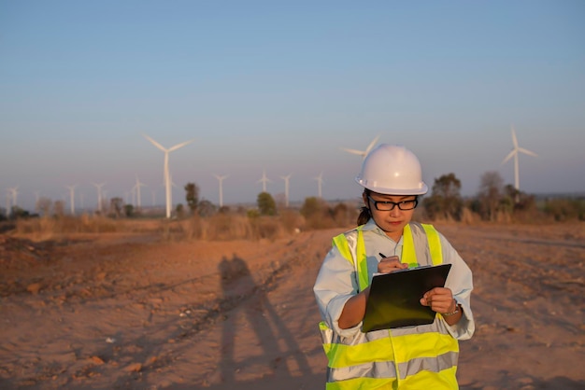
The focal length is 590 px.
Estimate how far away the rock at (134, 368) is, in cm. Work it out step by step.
Endpoints: (123, 368), (142, 366)
True size ≈ 22.0 cm
Size in pixels = √((142 − 123)² + (368 − 366)²) = 19 px
Distance from the camera = focal length × true size / size in pixels = 590 × 22.0 / 19 = 683.2 cm
